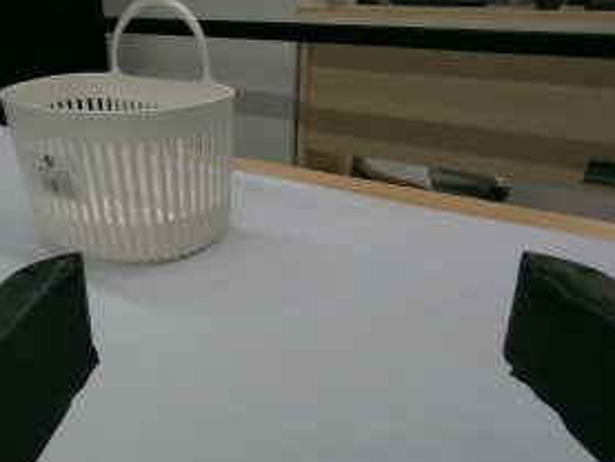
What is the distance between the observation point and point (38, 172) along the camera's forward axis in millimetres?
283

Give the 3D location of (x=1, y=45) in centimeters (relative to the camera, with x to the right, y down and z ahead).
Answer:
(-76.4, -46.5, 113.5)

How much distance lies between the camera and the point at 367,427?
0.200 m

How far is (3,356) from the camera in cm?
6.1

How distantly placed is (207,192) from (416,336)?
15.5 cm

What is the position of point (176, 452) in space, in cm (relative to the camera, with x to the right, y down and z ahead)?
(-5.1, 8.6, 18.0)

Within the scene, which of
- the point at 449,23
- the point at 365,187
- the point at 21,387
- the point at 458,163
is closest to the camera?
the point at 21,387

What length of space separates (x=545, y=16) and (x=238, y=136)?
0.920 metres

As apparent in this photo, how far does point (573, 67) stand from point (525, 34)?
1.028 ft

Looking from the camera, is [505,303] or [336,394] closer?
[336,394]

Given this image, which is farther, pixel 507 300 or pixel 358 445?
pixel 507 300

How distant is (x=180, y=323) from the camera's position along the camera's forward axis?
25.4 cm

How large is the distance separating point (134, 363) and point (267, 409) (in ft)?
0.230

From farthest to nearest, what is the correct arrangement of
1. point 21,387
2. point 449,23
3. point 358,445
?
point 449,23 > point 358,445 > point 21,387

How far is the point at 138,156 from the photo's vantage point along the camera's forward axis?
272 millimetres

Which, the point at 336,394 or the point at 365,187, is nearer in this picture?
the point at 336,394

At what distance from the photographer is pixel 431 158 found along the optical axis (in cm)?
146.0

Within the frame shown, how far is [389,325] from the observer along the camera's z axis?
0.869 ft

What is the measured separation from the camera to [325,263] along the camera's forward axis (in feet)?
1.060

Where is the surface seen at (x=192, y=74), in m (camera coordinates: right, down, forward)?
(-0.389, -0.525, 1.599)

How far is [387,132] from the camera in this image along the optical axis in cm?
147.7

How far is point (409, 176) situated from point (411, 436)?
75.98 inches

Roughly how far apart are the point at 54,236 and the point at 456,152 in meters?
1.283
